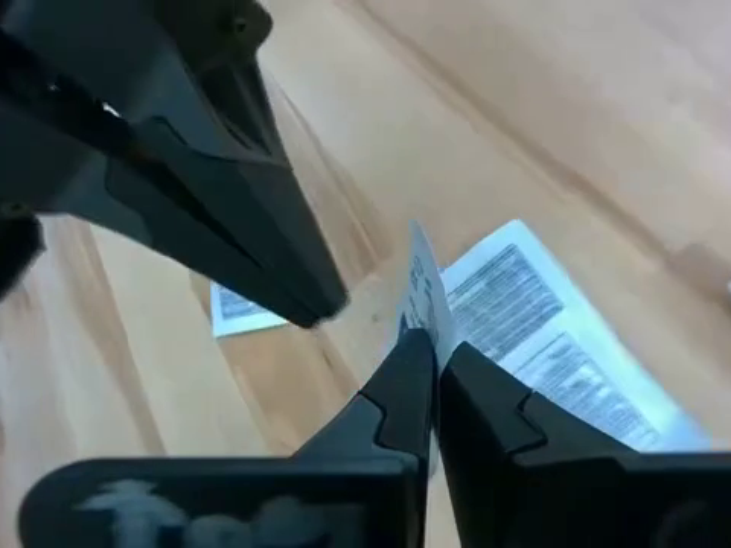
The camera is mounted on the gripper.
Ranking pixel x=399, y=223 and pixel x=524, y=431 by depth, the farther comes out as pixel x=399, y=223.
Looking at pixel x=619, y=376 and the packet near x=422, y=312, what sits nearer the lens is the packet near x=422, y=312.
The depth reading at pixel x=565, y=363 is 14.2 centimetres.
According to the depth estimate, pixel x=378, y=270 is 18.3 centimetres from the camera.
